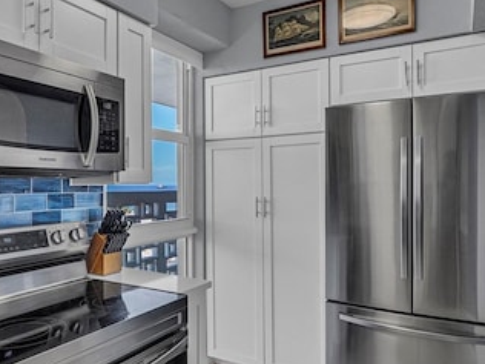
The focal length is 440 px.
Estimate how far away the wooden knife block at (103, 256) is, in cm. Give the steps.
Endpoints: (104, 233), (104, 276)
True span ~ 19.7 cm
Apparent span = 276 - 233 = 43 px
Distance from the camera = focal length * true span / apparent span = 440 * 19.7 / 43 = 201.6 cm
